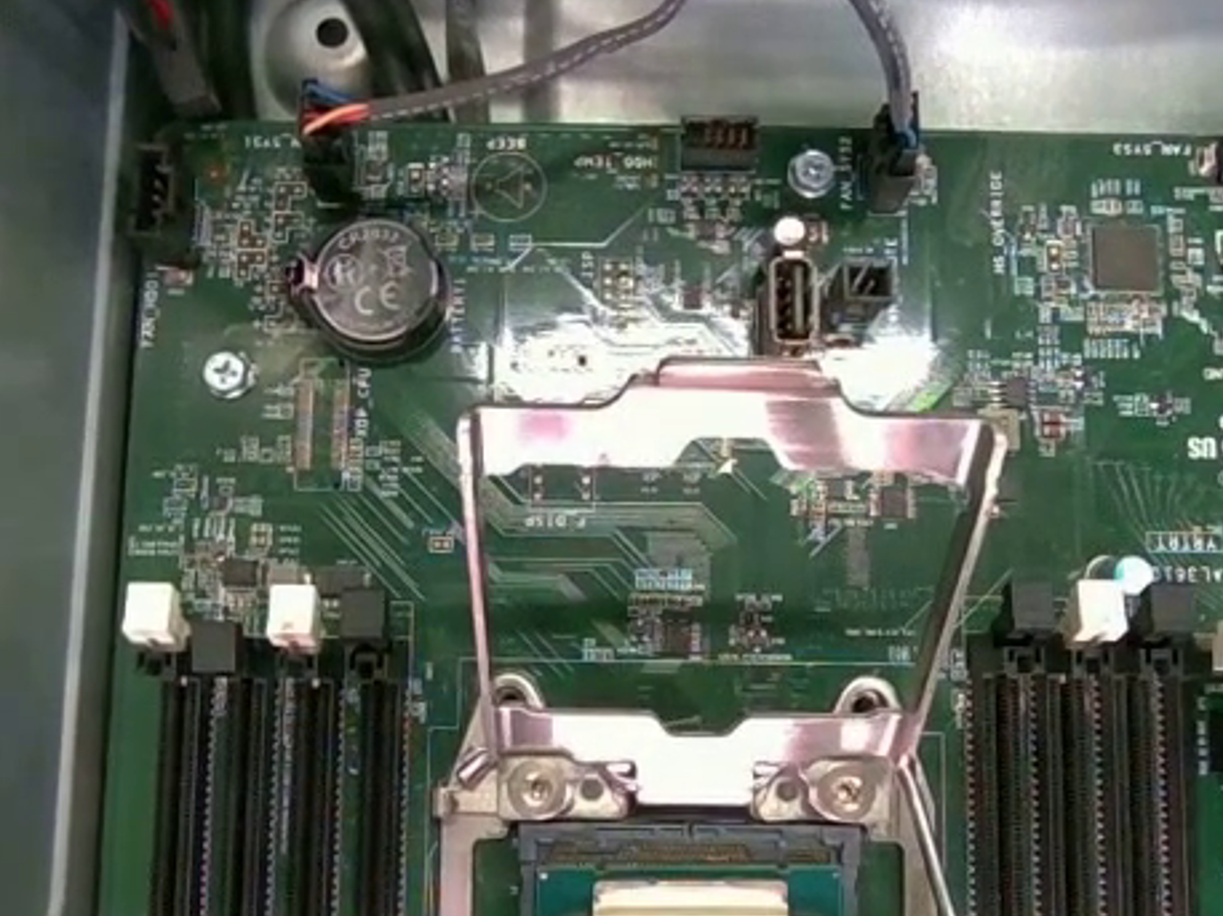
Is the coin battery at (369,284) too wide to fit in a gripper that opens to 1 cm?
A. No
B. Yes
B. Yes
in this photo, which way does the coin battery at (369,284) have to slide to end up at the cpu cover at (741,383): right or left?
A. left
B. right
B. right
